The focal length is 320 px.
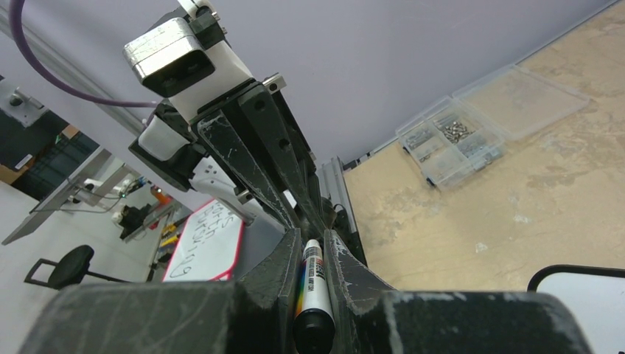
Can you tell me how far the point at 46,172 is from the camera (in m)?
2.581

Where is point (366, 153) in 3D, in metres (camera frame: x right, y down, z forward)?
(0.126, -0.072, 0.836)

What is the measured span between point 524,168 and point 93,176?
1283mm

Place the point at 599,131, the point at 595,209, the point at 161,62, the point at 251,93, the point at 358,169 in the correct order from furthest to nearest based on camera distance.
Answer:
the point at 358,169 > the point at 599,131 > the point at 595,209 > the point at 251,93 > the point at 161,62

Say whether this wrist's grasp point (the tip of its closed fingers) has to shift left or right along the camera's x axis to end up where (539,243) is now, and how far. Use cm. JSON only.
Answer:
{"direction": "right", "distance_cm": 29.7}

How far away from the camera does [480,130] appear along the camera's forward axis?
22.42 inches

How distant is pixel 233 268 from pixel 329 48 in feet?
1.842

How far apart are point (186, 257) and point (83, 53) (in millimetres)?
604

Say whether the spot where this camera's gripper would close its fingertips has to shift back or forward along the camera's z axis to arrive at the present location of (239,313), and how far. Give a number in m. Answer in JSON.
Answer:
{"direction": "back", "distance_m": 0.110}

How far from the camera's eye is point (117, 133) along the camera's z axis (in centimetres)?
82.8

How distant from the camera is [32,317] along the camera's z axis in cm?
195.8

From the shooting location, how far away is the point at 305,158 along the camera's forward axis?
0.893 feet

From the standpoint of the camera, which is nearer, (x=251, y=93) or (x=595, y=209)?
(x=251, y=93)

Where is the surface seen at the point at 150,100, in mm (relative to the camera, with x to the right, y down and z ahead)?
(-371, -178, 702)

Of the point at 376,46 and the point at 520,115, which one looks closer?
the point at 520,115

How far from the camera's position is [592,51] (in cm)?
56.8

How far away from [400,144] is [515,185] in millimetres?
249

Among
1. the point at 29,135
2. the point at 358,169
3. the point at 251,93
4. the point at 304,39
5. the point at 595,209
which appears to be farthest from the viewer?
the point at 29,135

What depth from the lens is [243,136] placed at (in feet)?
0.763

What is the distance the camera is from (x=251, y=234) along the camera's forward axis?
856 mm

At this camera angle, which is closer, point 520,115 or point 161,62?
point 161,62

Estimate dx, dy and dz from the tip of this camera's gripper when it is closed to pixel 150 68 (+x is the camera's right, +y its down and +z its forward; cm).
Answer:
(-9.4, -9.1, 3.4)

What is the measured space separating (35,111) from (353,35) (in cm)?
97.4

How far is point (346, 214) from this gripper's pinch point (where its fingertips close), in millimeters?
533

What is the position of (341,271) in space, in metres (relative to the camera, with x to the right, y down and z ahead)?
(0.007, 0.026, 0.092)

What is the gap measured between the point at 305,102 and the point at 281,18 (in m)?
0.183

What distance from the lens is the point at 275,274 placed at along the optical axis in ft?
0.285
